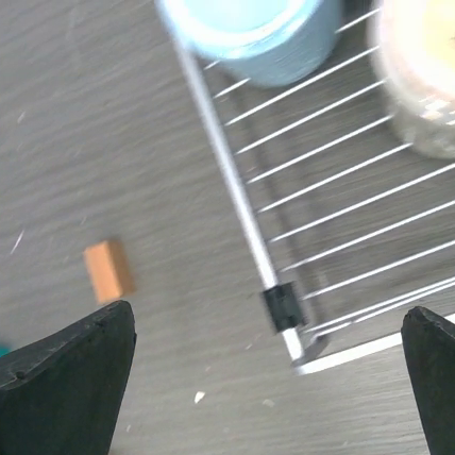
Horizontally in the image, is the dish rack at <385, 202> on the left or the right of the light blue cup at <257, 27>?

Right

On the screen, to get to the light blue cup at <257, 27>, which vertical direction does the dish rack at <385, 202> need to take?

Up

